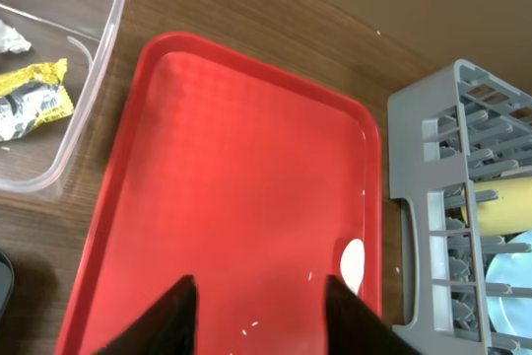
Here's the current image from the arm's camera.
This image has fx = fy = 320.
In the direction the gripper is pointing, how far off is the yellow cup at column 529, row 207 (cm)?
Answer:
roughly 23.8 cm
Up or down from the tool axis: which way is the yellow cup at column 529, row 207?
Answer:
down
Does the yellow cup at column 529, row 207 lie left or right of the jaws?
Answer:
right
